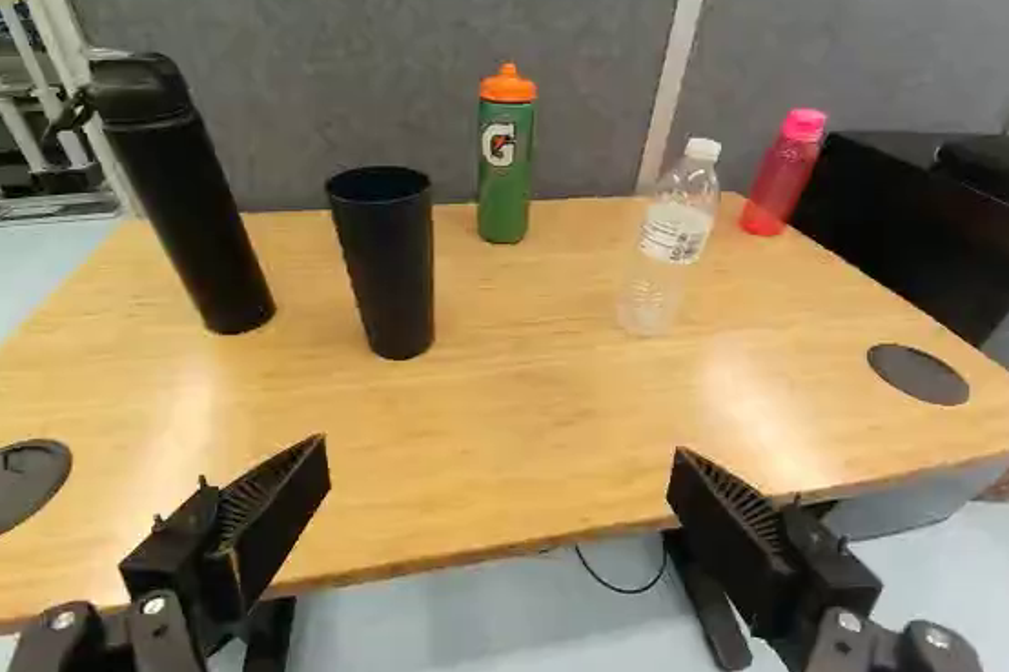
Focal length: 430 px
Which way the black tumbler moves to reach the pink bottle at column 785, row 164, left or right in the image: right.
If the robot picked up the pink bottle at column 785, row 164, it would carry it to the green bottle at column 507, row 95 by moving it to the left in the frame.
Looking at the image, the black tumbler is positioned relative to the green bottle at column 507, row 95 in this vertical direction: down.
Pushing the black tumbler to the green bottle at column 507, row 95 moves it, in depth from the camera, farther
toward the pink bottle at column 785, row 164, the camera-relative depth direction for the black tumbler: farther
